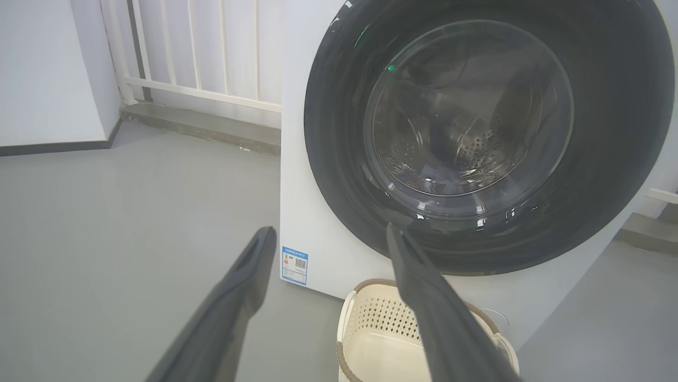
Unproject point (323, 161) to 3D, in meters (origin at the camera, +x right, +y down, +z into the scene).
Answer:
(-0.031, -0.083, 0.499)

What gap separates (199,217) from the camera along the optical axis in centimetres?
82.9

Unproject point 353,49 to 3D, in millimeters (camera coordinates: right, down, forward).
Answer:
(20, -237, 393)

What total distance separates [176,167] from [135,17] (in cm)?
84.7

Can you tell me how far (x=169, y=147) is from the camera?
120.2cm

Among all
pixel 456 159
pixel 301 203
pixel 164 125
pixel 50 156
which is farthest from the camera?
pixel 164 125

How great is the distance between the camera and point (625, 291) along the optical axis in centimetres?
83.1

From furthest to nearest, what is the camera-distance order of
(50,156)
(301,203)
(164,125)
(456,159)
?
(164,125), (50,156), (301,203), (456,159)

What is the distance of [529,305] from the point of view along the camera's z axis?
1.692 feet

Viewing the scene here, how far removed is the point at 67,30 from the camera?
92.4 cm

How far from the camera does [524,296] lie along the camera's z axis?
1.676ft

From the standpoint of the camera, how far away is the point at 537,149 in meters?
0.401

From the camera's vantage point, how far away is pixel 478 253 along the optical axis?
45.5cm

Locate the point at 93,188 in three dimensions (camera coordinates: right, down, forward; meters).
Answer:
(-0.839, -0.056, 0.851)

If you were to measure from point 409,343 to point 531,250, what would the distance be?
33.9 centimetres

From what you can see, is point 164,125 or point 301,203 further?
point 164,125

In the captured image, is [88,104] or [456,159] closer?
[456,159]

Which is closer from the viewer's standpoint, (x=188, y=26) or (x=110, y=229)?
(x=110, y=229)

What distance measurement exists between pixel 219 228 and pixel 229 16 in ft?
3.165

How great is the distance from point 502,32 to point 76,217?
1.092 metres

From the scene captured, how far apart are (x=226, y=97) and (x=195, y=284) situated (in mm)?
1012

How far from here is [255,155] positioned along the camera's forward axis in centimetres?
127.6

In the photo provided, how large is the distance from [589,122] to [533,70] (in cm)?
10.5
